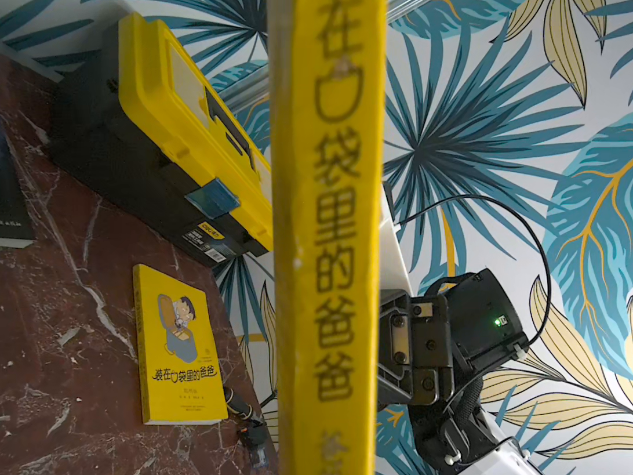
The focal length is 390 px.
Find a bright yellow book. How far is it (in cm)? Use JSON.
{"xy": [178, 364], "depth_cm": 55.7}
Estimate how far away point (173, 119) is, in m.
0.474
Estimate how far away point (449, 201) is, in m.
0.732
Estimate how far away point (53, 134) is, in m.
0.503
